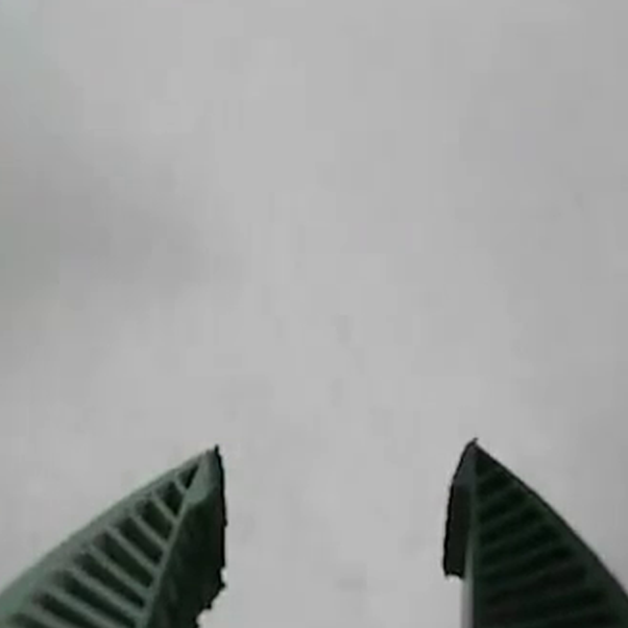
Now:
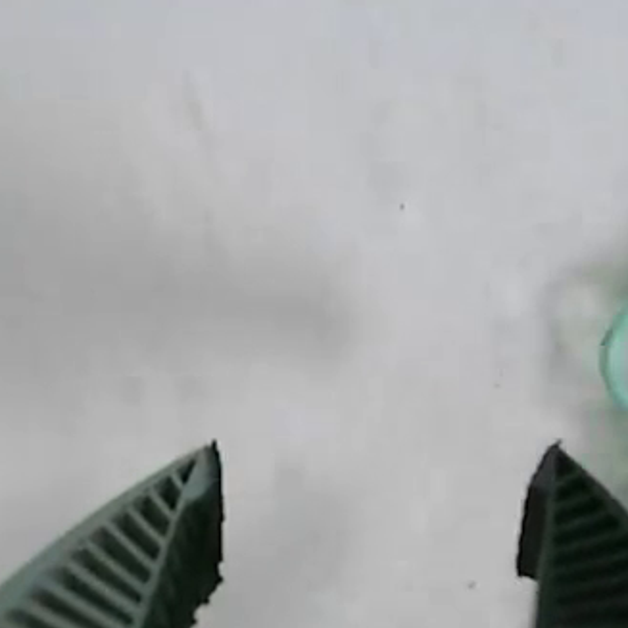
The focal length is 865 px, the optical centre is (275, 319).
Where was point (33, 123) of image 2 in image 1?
[188, 256]
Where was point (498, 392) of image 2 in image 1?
hidden
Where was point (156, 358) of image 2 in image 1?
[249, 457]
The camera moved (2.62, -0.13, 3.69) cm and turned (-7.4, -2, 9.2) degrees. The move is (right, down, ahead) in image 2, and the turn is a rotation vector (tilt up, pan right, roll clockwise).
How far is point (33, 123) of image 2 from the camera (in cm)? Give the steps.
Match in image 1: (188, 256)
Lens distortion: small
Corrected for the turn = (188, 256) rotated by (7.4, 2, -9.2) degrees = (199, 155)
Parallax in x = 199 - 33 = 166 px
Pixels from centre = 199 - 275 = -76 px
Depth = (focal length * move right - pixels from centre * move ahead) / parallax = (865 * 2.62 - (-76) * 3.69) / 166 = (2266.3 - (-280.44)) / 166 = 2546.74 / 166 = 15.3 cm
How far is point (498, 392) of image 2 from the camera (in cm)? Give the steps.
Match in image 1: hidden, so can't triangulate
Depth: about 16.2 cm
